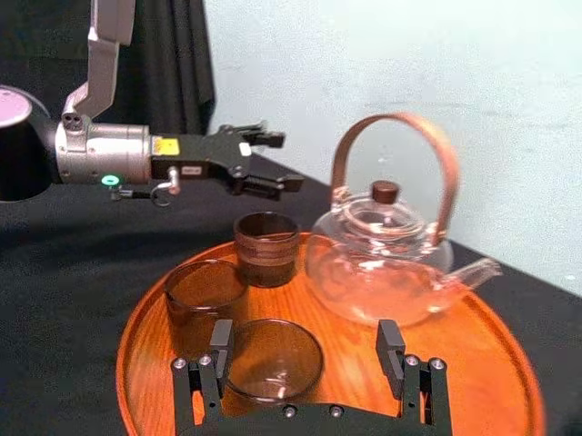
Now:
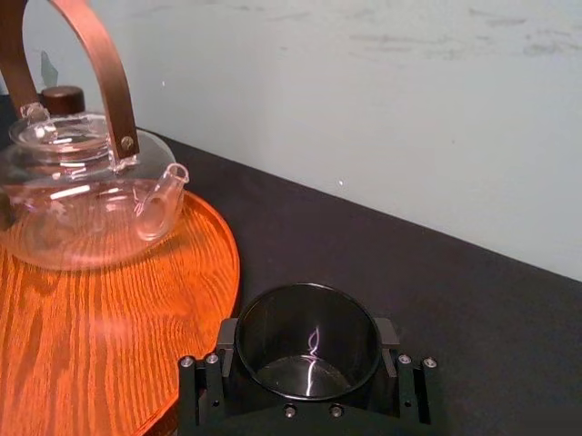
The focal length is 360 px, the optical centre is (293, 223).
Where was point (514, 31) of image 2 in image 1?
out of view
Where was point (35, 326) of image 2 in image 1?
[360, 369]
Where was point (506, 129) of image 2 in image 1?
out of view
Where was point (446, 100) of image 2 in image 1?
out of view
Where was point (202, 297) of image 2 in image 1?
[487, 371]
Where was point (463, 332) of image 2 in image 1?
out of view
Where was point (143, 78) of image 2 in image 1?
[360, 155]
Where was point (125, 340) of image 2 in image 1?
hidden
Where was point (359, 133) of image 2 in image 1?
out of view
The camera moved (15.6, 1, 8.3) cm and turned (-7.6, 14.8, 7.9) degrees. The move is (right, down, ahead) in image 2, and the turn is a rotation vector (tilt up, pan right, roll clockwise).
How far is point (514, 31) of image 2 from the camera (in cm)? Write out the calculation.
Match in image 1: out of view, so can't triangulate
Estimated depth ≈ 26.0 cm
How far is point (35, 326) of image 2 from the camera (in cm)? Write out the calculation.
Match in image 1: (360, 369)
Lens distortion: small
Without the rotation = (360, 369) rotated by (7.6, -14.8, -7.9) degrees = (281, 310)
Disparity in x = 281 - 35 = 246 px
Pixels from centre = 281 - 293 = -12 px
Depth = (focal length × move right - pixels from centre × move ahead) / disparity = (360 × 15.6 - (-12) × 8.3) / 246 = (5616 - (-99.6)) / 246 = 5715.6 / 246 = 23.2 cm
